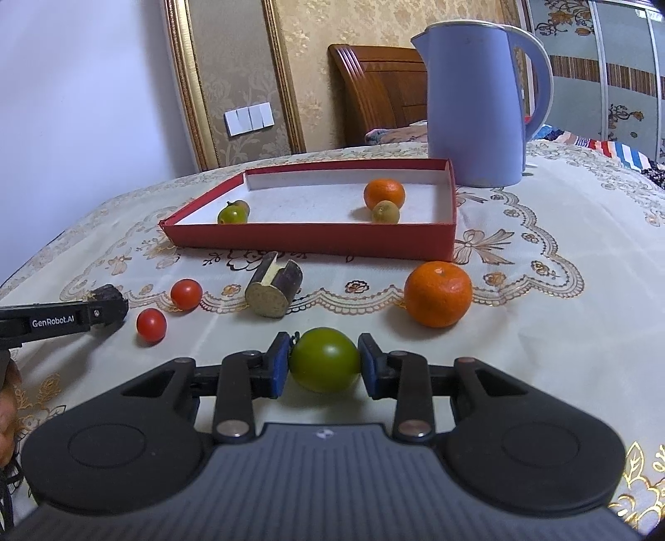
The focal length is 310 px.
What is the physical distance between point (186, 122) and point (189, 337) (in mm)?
929

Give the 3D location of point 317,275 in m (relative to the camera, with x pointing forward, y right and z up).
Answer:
(0.258, -0.005, -0.010)

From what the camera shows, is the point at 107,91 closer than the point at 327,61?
Yes

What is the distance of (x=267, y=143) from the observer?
108.6 centimetres

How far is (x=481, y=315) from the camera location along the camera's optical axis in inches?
7.25

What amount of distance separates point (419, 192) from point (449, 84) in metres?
0.159

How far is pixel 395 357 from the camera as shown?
0.314 feet

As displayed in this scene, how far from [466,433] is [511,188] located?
0.404m

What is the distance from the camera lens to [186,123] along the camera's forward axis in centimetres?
90.0

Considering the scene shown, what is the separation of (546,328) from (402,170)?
29.2cm

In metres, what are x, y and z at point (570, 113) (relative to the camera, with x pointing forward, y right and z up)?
(2.260, 2.681, 1.633)

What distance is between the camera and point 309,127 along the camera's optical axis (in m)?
1.188

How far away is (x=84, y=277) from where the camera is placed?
343 mm

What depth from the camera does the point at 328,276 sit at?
254mm

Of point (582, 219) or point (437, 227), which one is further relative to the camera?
point (582, 219)

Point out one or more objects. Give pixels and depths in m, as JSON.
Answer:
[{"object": "mandarin", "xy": [383, 193], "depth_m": 0.309}, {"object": "tabletop", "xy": [540, 333], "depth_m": 0.157}, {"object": "shallow box", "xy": [308, 239], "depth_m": 0.276}, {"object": "green fruit", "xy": [325, 360], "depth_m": 0.119}, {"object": "kettle", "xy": [474, 108], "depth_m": 0.334}]

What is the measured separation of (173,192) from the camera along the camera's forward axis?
24.30 inches

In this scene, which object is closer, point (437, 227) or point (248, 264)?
point (437, 227)
